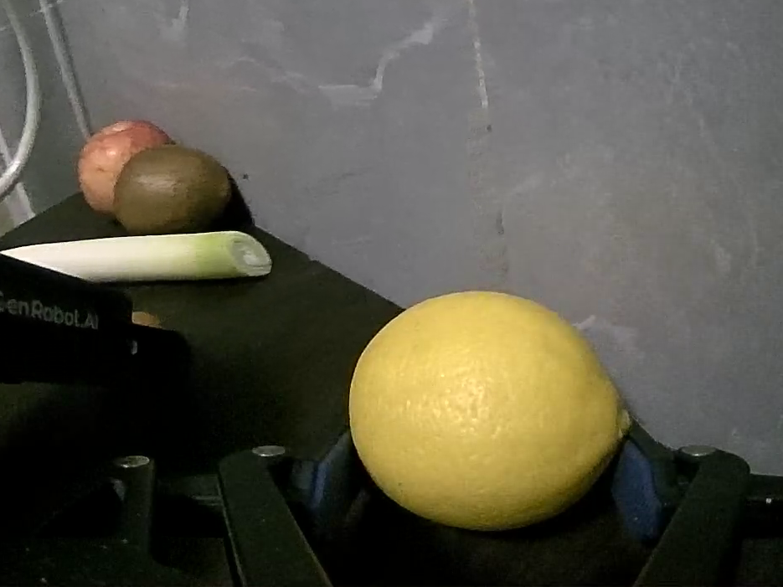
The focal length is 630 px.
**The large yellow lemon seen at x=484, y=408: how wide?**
2.0 in

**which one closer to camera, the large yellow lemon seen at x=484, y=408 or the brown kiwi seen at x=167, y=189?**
the large yellow lemon

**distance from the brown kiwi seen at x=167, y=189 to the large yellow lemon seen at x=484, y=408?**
9.1 in

